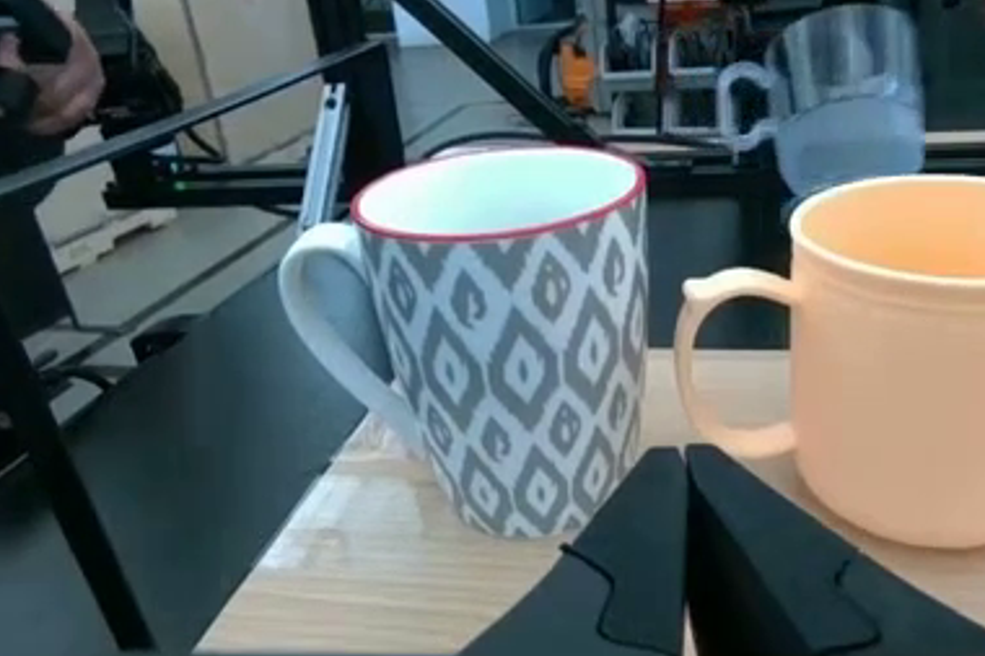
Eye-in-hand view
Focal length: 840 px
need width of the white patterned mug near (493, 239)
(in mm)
106 millimeters wide.
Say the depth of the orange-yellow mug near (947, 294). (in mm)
It's roughly 195 millimeters from the lens.
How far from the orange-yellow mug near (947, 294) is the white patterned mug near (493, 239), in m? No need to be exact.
Straight line: 0.11 meters.
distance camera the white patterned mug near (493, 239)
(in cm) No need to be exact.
That's 21 centimeters.
